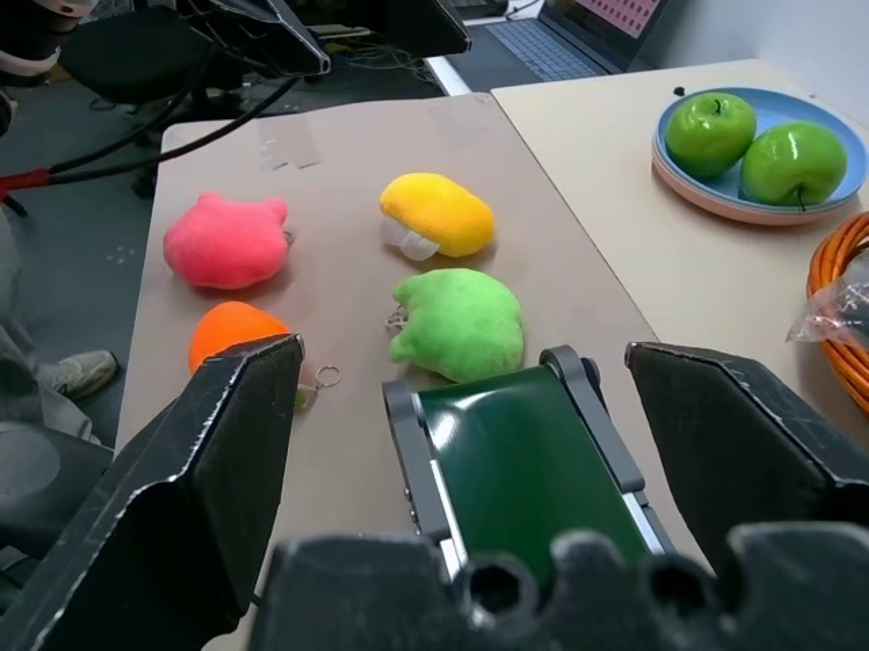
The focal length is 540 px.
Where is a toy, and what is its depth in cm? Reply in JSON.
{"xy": [227, 244], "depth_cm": 40.6}
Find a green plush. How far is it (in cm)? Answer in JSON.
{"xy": [463, 331], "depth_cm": 34.7}
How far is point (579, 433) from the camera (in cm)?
27.7
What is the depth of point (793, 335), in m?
0.337
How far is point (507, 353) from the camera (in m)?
0.350
